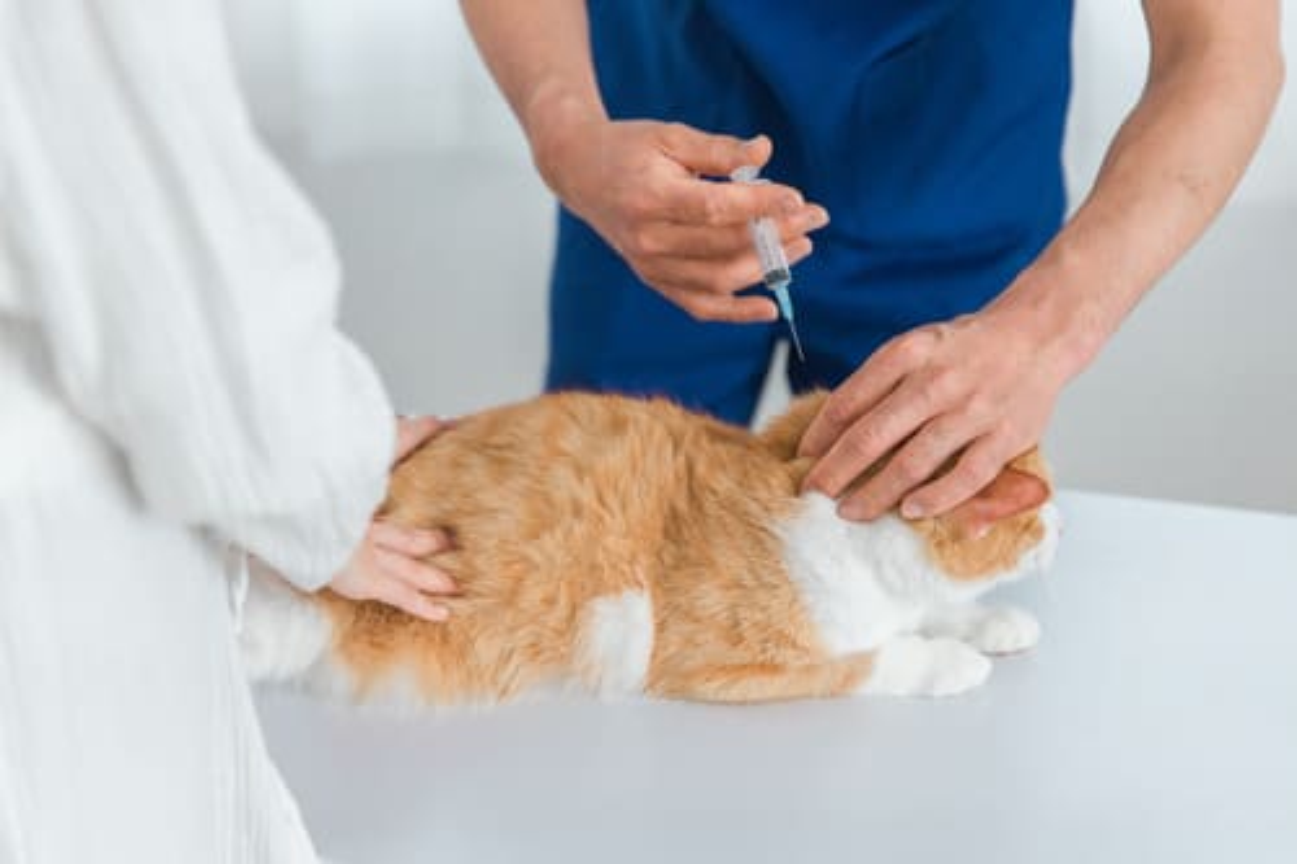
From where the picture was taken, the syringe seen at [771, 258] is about 125 cm away.
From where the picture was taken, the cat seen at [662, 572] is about 122 cm away.
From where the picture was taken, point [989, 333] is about 121 cm away.
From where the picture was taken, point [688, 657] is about 121 cm away.
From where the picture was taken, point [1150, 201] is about 124 cm away.
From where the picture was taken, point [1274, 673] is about 123 cm away.
